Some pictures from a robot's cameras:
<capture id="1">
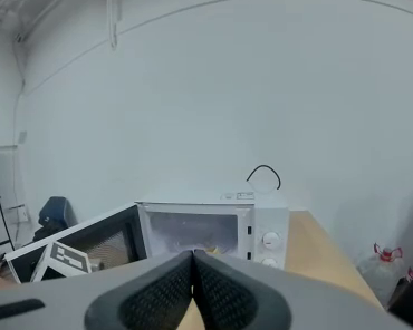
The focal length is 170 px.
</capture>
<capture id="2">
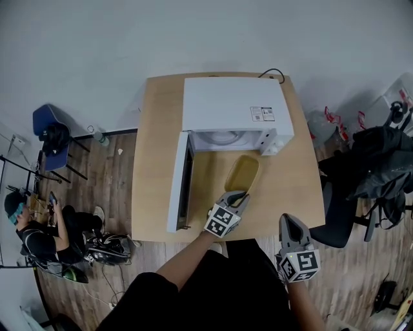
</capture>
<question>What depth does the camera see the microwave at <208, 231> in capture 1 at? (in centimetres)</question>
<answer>Approx. 62.9 centimeters.</answer>
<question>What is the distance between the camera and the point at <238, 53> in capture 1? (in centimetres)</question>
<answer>Approx. 84.7 centimeters.</answer>
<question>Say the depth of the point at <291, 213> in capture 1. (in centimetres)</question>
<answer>Approx. 89.7 centimeters.</answer>
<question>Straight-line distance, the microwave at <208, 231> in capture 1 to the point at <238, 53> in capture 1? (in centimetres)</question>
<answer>Approx. 93.5 centimeters.</answer>
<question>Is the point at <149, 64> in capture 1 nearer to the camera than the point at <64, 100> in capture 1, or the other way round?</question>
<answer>The point at <149, 64> in capture 1.</answer>
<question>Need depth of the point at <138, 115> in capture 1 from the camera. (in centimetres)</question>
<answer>Approx. 100.7 centimeters.</answer>
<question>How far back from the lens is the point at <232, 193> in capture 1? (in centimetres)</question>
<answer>Approx. 48.4 centimeters.</answer>
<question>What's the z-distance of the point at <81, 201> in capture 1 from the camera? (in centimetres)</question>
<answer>Approx. 122.2 centimeters.</answer>
